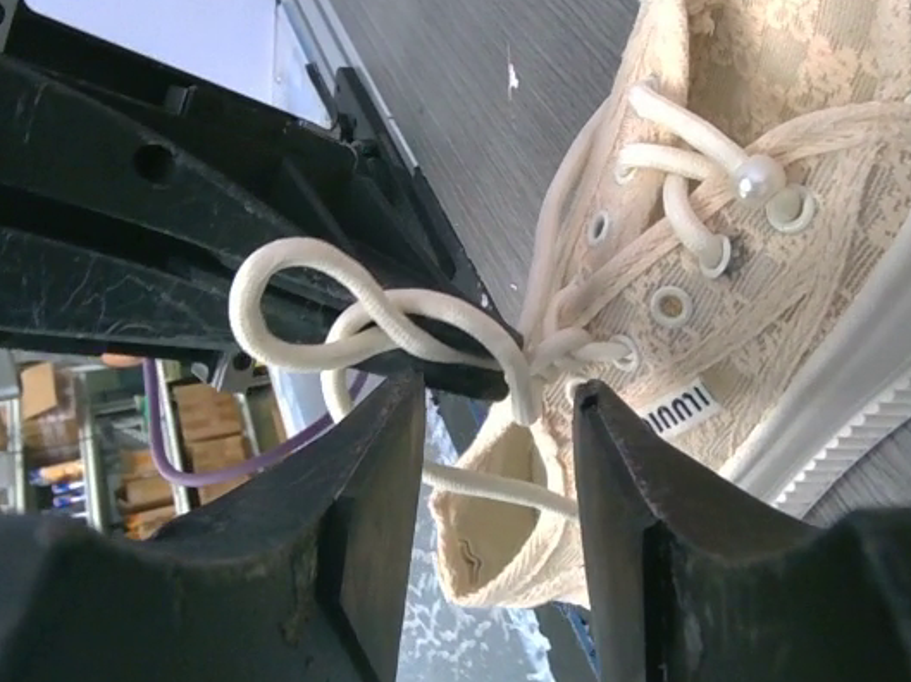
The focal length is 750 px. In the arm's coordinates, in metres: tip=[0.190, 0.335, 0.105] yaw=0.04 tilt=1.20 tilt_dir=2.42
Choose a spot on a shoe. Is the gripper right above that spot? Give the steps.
Shoe: pixel (872, 148)
Spot straight below the gripper: (528, 385)
Error right in the picture ≈ 0.049 m
Error up in the picture ≈ 0.047 m
Picture right, in the arm's axes = (cos(yaw), sin(yaw)) = (cos(0.04), sin(0.04)) = (0.999, 0.040)
Picture up, in the arm's axes = (-sin(yaw), cos(yaw)) = (-0.040, 0.999)
Move = error right · picture right + error up · picture up = 0.049 · (0.999, 0.040) + 0.047 · (-0.040, 0.999) = (0.047, 0.049) m
New position = tip + move = (0.190, 0.335) + (0.047, 0.049) = (0.237, 0.384) m
Length of the move = √(0.047² + 0.049²) = 0.068 m
Lined up (within 0.02 m)? 0.068 ≥ 0.02, so no
